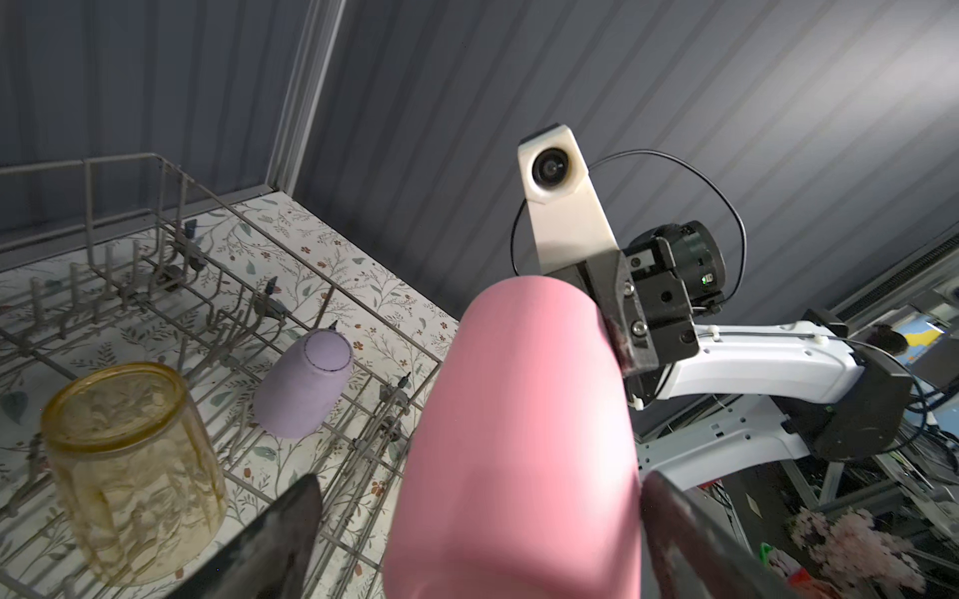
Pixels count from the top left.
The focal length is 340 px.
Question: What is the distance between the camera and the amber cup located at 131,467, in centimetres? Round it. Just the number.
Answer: 19

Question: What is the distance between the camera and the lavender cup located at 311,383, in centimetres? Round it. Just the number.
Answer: 32

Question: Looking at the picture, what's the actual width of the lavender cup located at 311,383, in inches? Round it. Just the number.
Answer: 3

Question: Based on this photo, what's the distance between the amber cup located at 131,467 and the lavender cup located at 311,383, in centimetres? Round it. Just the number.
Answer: 13

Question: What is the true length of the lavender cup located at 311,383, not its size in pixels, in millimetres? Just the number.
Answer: 123

